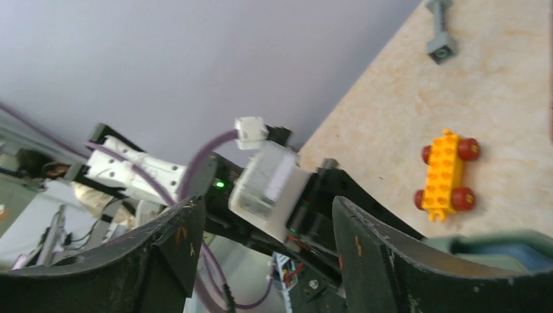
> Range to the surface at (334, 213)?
~5.7 in.
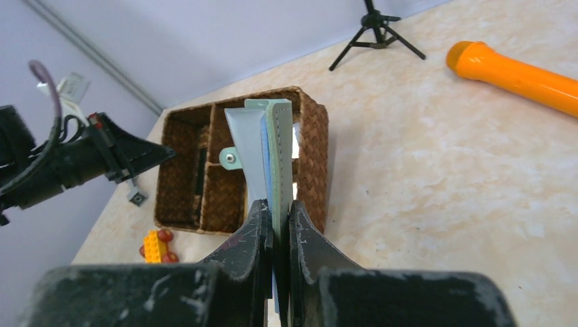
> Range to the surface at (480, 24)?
~18.7 in.
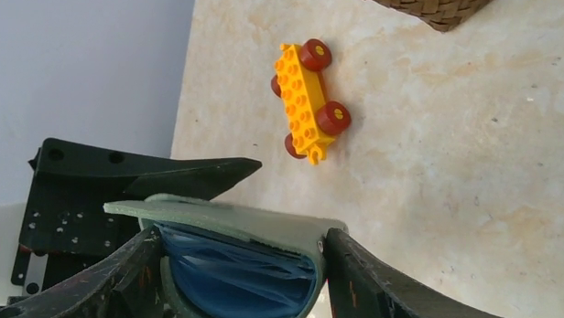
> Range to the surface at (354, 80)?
~13.3 in.
